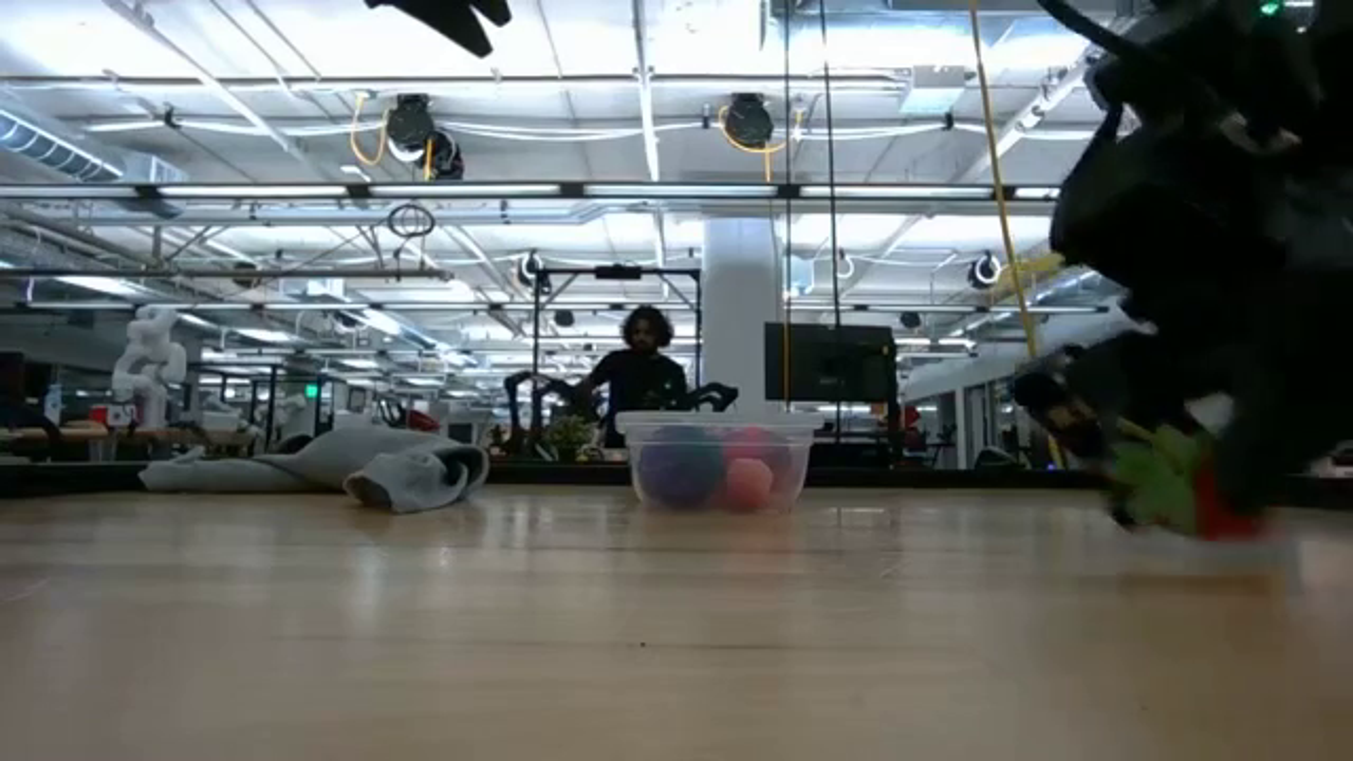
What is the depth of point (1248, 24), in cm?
26.0
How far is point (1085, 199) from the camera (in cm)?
26.4
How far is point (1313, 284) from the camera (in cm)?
20.9
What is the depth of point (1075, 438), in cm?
33.4
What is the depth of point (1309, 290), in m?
0.210
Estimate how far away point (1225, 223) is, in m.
0.242
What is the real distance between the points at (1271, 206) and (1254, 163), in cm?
3.3
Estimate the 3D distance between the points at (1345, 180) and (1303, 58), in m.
0.050
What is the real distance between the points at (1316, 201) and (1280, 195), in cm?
2.6
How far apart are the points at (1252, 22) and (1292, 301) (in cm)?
12.3
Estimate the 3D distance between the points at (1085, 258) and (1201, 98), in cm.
7.6
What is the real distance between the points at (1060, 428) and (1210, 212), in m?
0.121
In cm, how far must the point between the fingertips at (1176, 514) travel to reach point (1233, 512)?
1.7
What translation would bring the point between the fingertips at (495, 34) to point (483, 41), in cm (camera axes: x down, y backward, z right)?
-0.6, -2.0, -1.4
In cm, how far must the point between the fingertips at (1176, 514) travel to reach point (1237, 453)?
2.6
